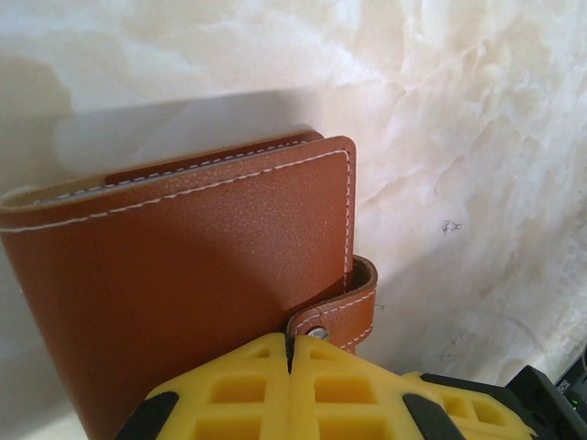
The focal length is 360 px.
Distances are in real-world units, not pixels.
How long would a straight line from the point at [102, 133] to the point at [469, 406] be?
roughly 0.147 meters
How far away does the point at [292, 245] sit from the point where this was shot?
roughly 0.087 meters
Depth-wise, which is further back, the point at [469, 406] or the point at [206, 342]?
the point at [469, 406]
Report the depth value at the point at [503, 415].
roughly 0.128 meters
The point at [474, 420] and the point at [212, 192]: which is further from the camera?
the point at [474, 420]
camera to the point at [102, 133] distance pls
roughly 0.073 meters
